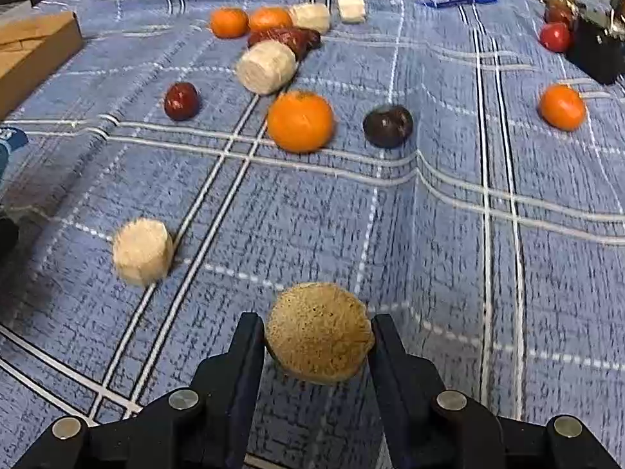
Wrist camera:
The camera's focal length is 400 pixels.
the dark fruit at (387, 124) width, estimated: 3cm
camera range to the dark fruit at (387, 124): 21cm
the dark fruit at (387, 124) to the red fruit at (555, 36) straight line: 24cm
